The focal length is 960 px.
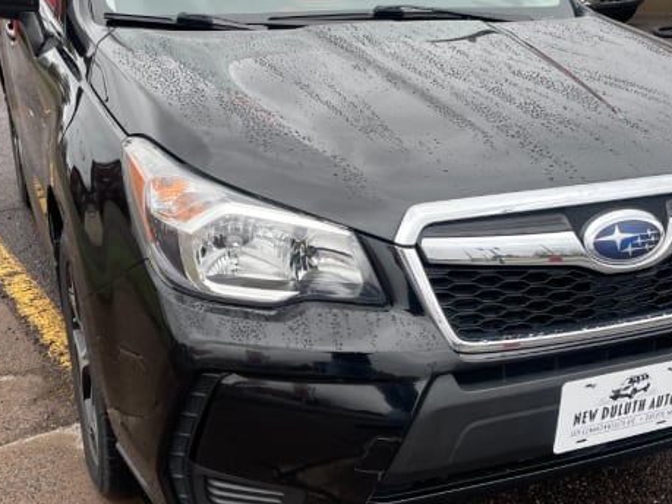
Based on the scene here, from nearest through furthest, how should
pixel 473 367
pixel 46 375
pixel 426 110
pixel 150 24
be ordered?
pixel 473 367 < pixel 426 110 < pixel 150 24 < pixel 46 375

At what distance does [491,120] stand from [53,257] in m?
1.60

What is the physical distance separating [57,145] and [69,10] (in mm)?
427

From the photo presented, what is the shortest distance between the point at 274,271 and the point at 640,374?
0.77m

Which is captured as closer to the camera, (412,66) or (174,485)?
(174,485)

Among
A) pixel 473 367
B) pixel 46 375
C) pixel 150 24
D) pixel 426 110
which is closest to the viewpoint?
pixel 473 367

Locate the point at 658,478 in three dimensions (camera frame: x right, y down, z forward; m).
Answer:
(0.92, 0.65, 2.70)

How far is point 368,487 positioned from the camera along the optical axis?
6.04ft

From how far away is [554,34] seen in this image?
2.80 m

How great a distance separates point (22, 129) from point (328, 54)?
198cm

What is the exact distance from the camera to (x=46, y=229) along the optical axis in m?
3.21

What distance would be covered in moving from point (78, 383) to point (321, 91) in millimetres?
1169

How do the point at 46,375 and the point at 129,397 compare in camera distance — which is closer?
the point at 129,397

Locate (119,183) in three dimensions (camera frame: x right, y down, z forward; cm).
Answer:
(-45, -14, 203)

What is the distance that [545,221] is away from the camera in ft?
6.13

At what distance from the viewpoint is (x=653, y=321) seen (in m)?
1.93

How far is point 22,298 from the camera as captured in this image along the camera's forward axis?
13.4ft

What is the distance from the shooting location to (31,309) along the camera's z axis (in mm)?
3954

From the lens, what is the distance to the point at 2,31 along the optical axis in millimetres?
4605

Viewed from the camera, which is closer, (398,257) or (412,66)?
(398,257)

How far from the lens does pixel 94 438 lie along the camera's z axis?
2.60 metres

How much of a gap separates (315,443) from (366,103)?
792 millimetres

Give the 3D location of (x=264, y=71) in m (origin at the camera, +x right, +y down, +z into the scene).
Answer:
(-0.17, -0.43, 2.32)
